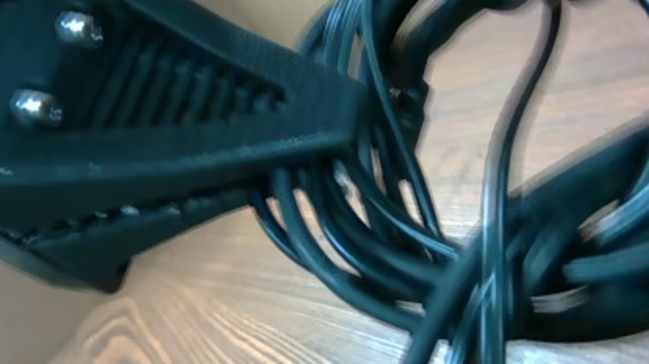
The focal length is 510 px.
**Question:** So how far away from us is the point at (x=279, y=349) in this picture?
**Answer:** around 0.405 meters

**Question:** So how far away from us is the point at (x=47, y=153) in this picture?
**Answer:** around 0.094 meters

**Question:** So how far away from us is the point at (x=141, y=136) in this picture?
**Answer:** around 0.099 meters

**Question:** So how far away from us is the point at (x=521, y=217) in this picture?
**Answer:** around 0.090 meters

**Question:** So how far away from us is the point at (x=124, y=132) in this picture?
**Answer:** around 0.099 meters

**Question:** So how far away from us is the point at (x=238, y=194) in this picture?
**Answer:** around 0.109 meters

